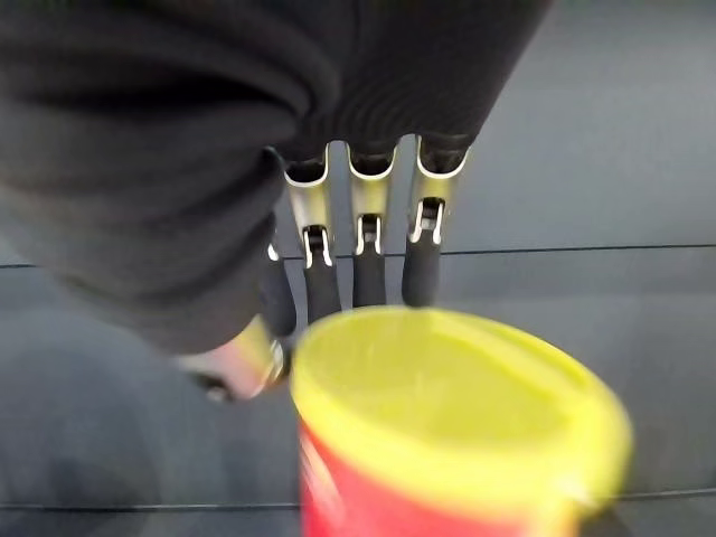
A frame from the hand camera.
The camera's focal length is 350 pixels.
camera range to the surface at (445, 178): 11.8cm
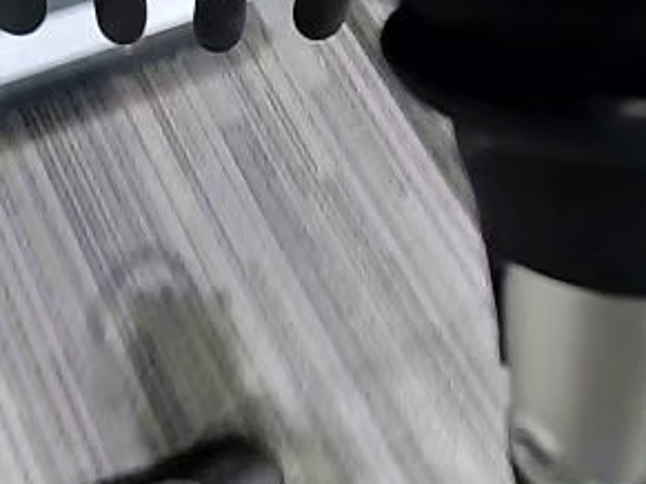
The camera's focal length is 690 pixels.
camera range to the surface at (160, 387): 59.2cm
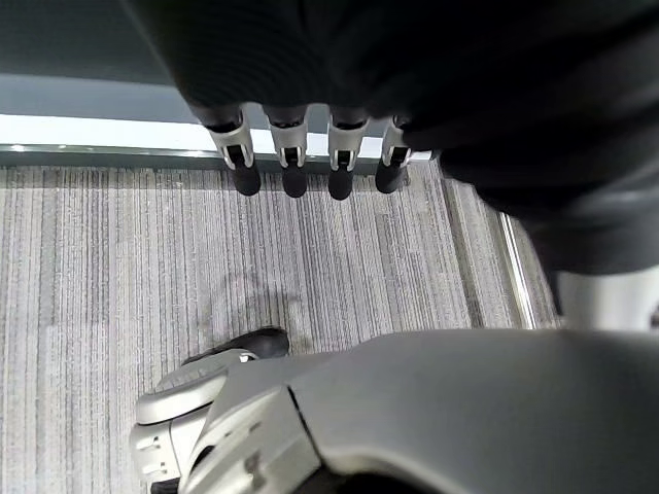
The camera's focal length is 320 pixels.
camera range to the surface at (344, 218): 68.1cm
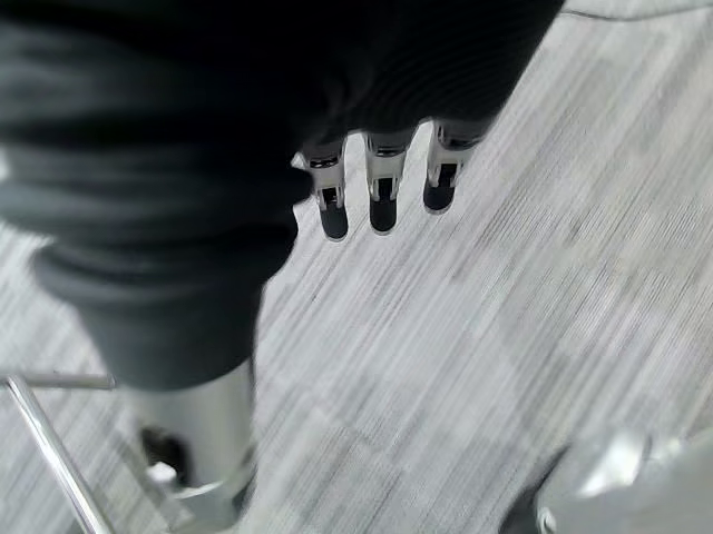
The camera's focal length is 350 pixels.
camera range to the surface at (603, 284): 56.4cm
